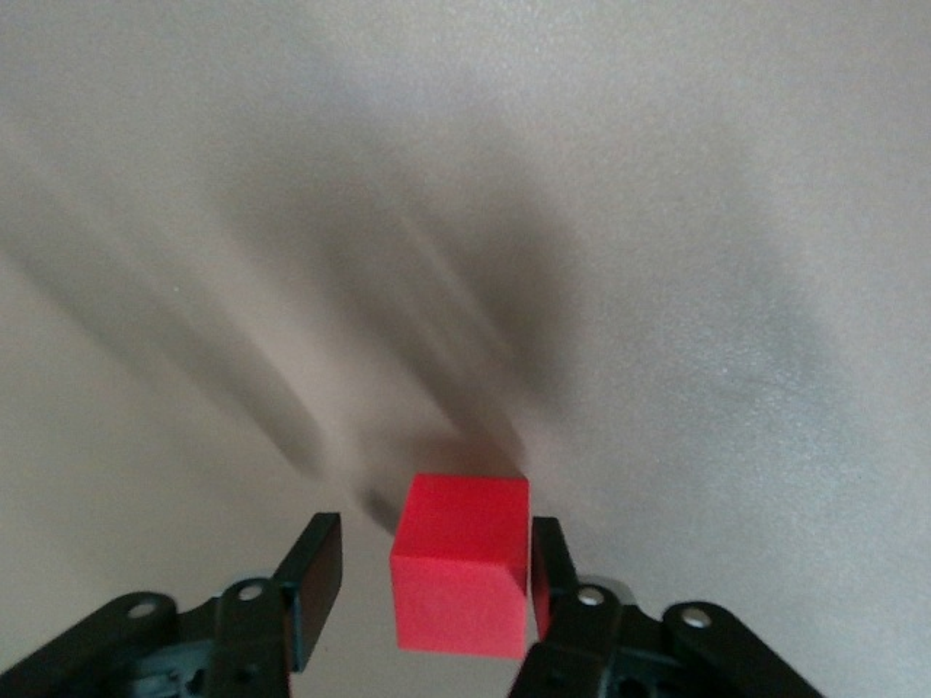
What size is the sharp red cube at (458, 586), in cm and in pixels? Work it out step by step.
Physical size ≈ 4.4 cm
Edges: (457, 652), (461, 477)
Size in the image = √((461 − 457)² + (652 − 477)²) = 175 px
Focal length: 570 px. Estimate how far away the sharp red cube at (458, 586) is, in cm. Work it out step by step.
Depth = focal length × physical size / size in the image = 570 × 4.4 / 175 = 14.3 cm
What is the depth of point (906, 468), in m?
0.142
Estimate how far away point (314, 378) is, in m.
0.150
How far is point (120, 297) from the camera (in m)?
0.149
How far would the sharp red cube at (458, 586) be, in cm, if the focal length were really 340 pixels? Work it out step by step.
Depth = focal length × physical size / size in the image = 340 × 4.4 / 175 = 8.5 cm
